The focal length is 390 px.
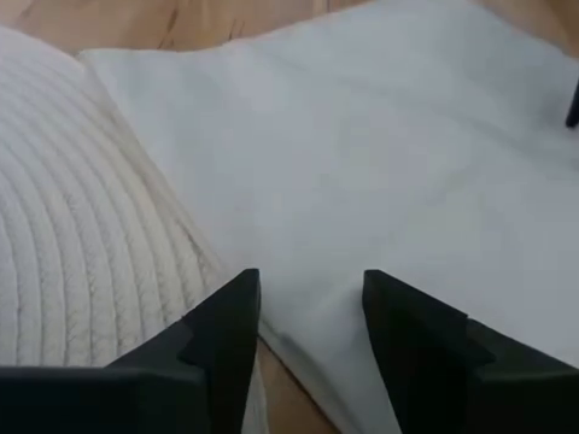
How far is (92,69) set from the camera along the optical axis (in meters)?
0.16

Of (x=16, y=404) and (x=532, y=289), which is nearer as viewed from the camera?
(x=16, y=404)

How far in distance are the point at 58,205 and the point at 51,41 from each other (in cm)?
9.6

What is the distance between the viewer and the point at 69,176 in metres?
0.12

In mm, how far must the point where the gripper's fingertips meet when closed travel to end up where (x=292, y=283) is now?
9

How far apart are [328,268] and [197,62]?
109 mm

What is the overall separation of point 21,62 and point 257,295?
14.2 centimetres

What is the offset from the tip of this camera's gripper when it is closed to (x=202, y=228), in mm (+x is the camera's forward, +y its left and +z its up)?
(10, 33, 17)

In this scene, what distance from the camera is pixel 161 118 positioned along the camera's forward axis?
0.14 meters

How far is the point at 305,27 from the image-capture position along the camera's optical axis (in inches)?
8.10

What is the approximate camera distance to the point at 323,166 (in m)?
0.15

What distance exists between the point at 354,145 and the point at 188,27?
10.7 centimetres

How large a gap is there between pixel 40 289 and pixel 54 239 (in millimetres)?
15

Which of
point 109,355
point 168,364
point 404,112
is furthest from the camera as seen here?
point 404,112

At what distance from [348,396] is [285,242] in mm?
48

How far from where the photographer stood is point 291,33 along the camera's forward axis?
0.653 ft

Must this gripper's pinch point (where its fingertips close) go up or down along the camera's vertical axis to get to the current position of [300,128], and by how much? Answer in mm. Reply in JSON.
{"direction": "up", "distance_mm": 55}

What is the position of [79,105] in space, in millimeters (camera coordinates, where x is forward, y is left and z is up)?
(142, 78, 42)

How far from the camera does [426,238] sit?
0.14m

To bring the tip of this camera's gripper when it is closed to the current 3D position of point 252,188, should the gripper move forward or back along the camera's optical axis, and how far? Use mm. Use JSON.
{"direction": "forward", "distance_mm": 24}

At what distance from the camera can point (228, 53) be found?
177 mm

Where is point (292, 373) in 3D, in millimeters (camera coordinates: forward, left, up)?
(101, -1, -41)

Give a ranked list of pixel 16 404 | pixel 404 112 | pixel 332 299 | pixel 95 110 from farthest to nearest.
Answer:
pixel 404 112, pixel 95 110, pixel 332 299, pixel 16 404

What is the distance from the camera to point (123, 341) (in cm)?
9.4

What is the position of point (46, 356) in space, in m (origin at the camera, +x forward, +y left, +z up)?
(0.089, 0.058, -0.033)

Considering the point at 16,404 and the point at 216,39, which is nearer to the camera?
the point at 16,404

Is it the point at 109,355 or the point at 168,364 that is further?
the point at 109,355
